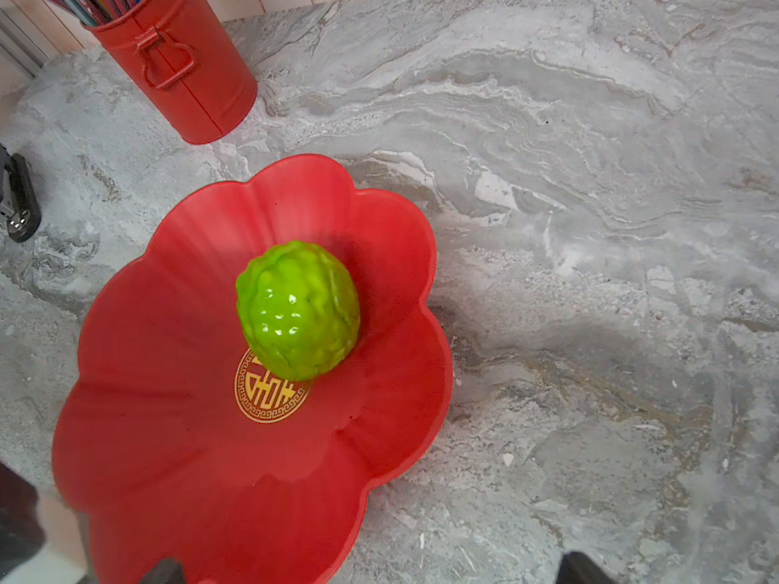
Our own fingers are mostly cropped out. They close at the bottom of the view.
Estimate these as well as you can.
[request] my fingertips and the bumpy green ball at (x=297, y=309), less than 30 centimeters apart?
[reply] yes
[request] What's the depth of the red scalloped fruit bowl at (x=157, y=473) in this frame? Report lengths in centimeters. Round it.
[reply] 28
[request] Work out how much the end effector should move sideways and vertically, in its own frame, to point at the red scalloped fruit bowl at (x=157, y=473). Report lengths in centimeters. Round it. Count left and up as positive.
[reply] (13, -12)
